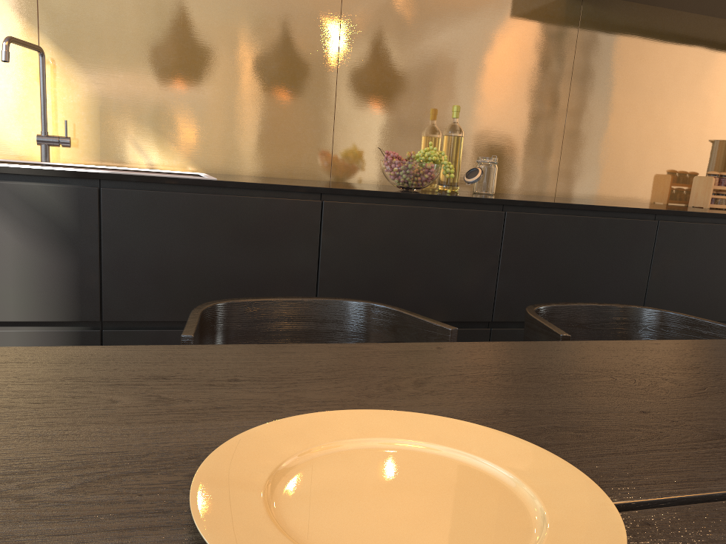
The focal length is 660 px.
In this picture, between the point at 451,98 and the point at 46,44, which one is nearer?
the point at 46,44

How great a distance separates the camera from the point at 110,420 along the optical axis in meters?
0.68

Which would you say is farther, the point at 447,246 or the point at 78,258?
the point at 447,246

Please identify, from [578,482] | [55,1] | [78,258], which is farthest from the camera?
[55,1]

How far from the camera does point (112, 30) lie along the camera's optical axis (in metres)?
2.39

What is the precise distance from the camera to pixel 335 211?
2.02 metres

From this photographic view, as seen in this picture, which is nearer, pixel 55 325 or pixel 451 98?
pixel 55 325

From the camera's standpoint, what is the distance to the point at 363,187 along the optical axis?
225cm

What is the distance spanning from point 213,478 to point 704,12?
3336 mm

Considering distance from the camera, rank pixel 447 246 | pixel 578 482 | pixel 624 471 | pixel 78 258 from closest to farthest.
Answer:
pixel 578 482
pixel 624 471
pixel 78 258
pixel 447 246

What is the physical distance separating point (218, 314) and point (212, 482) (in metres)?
0.80

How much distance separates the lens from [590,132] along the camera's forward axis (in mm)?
3051

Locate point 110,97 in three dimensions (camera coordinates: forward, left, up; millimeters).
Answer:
(2423, 915, 632)

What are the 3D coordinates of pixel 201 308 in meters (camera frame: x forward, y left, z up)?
(1.26, 0.31, -0.07)

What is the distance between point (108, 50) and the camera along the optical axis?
240cm

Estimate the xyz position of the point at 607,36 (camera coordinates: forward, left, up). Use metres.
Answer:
(2.99, -1.08, 1.04)

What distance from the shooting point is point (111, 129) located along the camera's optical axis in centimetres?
244

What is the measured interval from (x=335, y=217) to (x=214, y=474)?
4.98 feet

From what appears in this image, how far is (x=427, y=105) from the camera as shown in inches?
110

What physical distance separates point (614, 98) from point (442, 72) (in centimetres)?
86

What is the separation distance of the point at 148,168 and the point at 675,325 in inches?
74.3

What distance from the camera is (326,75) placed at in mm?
2645

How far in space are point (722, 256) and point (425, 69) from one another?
4.52 ft
